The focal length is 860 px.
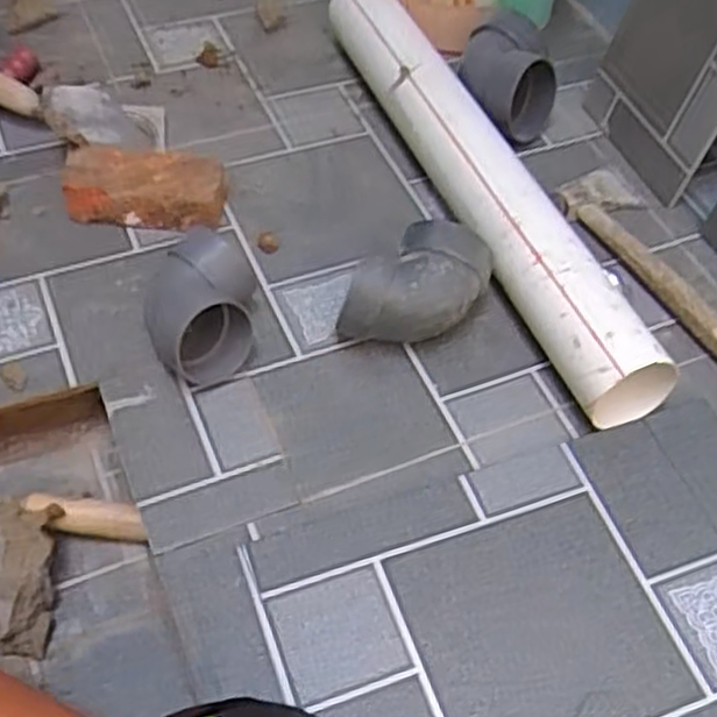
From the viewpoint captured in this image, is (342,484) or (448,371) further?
(448,371)

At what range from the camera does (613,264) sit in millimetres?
925

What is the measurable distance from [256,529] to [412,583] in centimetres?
13.8

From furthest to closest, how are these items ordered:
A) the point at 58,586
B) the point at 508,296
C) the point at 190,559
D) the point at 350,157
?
the point at 350,157
the point at 508,296
the point at 58,586
the point at 190,559

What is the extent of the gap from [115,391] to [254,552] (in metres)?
0.209

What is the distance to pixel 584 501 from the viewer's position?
0.721 m

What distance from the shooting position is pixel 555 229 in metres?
0.823

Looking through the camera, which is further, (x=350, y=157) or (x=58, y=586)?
(x=350, y=157)

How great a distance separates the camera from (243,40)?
1.190 meters

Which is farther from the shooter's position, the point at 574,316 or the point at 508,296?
the point at 508,296

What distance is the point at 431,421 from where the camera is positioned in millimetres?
783

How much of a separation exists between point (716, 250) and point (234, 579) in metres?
0.639

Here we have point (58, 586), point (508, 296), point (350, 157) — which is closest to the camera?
point (58, 586)

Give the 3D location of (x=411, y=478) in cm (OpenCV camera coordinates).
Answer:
(4.7, 10.6, 74.4)

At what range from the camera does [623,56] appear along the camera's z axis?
3.398 ft

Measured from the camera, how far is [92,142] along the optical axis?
3.218 feet

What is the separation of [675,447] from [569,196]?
1.093ft

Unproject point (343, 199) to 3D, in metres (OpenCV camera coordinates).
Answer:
(-0.014, -0.177, 0.986)

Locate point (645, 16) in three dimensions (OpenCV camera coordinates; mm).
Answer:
(334, -395, 1004)

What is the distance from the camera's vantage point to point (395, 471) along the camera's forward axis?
0.747m

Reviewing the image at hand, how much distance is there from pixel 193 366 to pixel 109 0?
665mm

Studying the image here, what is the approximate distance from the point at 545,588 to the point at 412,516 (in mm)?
125

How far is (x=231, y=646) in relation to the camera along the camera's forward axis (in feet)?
2.113
